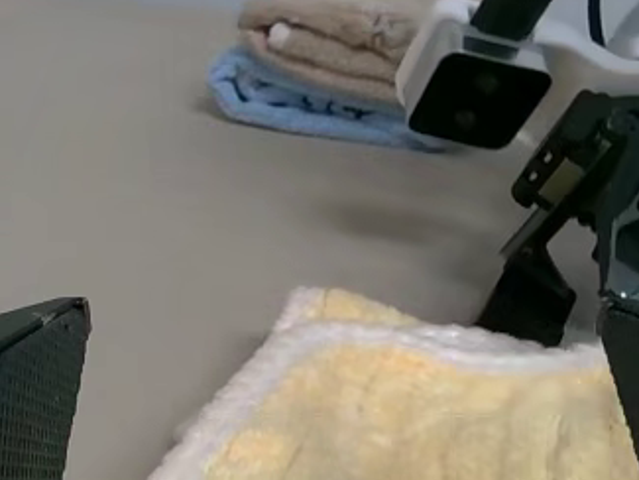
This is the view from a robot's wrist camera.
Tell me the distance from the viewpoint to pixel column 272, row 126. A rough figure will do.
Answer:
43 centimetres.
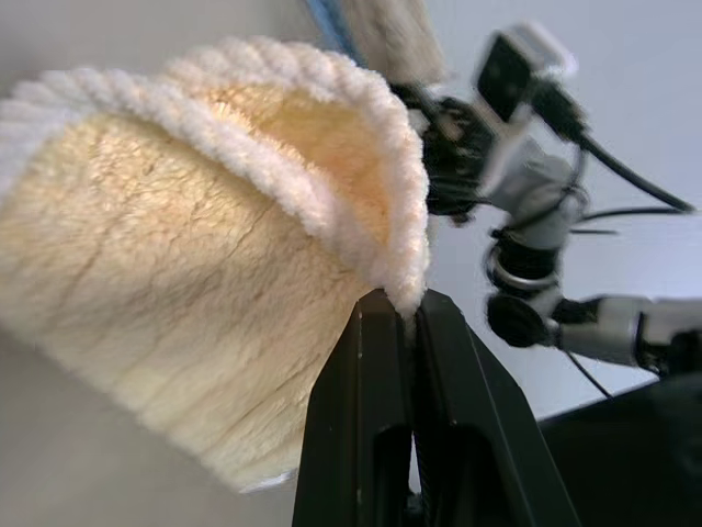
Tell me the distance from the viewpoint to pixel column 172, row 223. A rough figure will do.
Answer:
11 centimetres.
